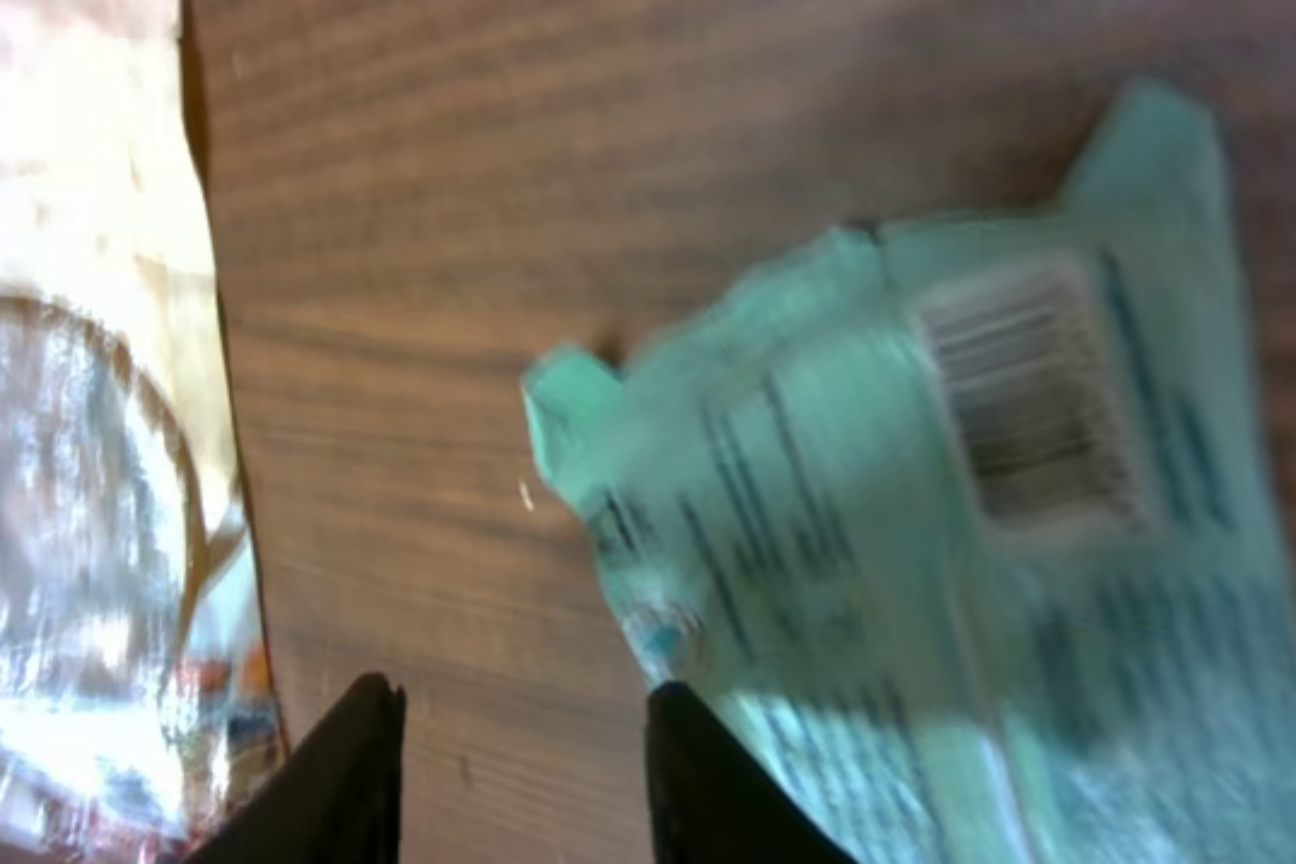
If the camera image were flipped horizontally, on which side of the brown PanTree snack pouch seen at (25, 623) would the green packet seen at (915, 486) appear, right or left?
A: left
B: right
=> A
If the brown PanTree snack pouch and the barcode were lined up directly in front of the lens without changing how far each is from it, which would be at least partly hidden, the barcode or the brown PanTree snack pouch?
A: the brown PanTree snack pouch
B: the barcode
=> A
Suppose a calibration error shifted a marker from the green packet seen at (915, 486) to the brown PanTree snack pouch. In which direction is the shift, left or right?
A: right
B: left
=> B
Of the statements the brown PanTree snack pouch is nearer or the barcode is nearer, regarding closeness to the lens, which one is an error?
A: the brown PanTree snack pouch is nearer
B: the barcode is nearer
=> A
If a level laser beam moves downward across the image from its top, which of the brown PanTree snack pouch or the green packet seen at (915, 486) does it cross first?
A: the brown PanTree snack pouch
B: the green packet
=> B
